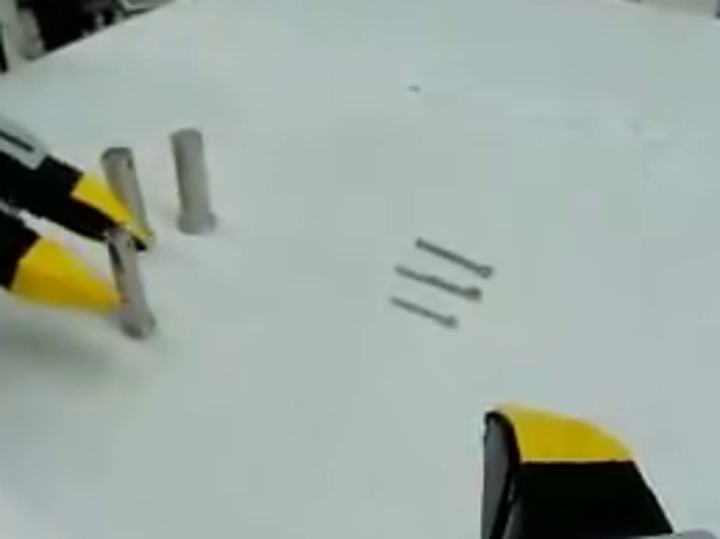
point (x=398, y=220) vs point (x=4, y=81) nearer - point (x=398, y=220)
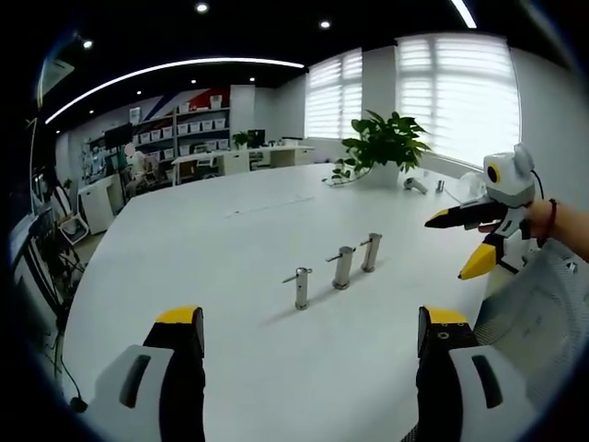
point (x=262, y=319) vs point (x=306, y=153) nearer - point (x=262, y=319)
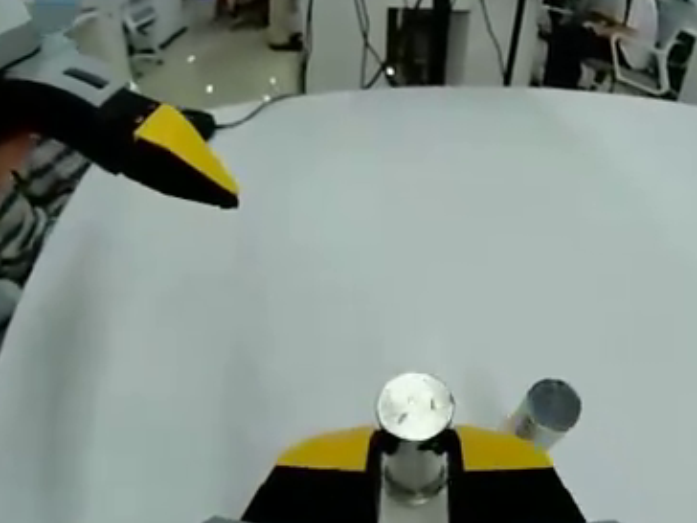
point (x=621, y=213) vs point (x=228, y=334) nearer - point (x=228, y=334)
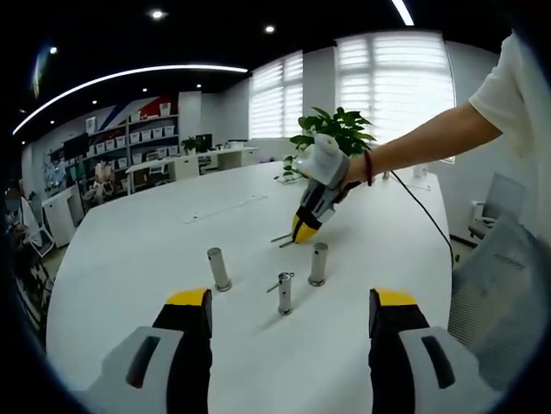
point (x=364, y=71) vs point (x=201, y=128) nearer - point (x=364, y=71)
